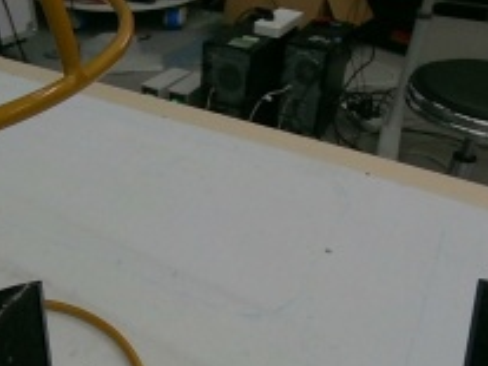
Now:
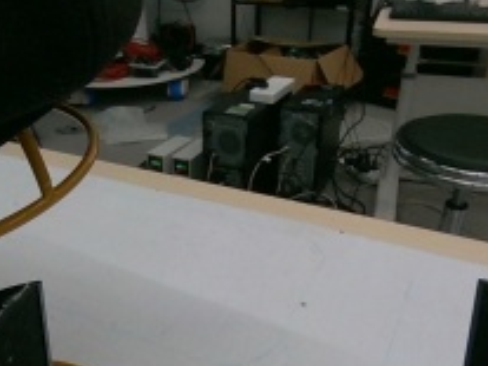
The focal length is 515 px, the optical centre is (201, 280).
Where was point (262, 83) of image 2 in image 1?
[268, 15]
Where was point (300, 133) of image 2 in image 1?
[304, 72]
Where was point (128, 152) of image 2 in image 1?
[121, 82]
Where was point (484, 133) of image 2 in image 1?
out of view
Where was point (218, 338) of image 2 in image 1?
[235, 284]
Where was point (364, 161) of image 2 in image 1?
[367, 107]
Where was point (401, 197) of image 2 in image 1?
[403, 147]
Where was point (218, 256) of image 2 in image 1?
[233, 193]
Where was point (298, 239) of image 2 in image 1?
[320, 180]
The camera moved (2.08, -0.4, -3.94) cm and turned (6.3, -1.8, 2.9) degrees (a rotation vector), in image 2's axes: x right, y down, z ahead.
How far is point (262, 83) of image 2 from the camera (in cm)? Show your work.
Same point in image 1: (268, 15)
Lens distortion: small
Corrected for the turn = (268, 15) rotated by (-6.3, 1.8, -2.9) degrees = (269, 79)
Parallax in x = 269 - 262 = 7 px, too small to triangulate
Depth by eye: about 175.8 cm
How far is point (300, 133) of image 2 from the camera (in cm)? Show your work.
Same point in image 1: (304, 72)
Lens distortion: small
Corrected for the turn = (304, 72) rotated by (-6.3, 1.8, -2.9) degrees = (308, 129)
Parallax in x = 308 - 300 = 8 px, too small to triangulate
Depth by eye: about 174.8 cm
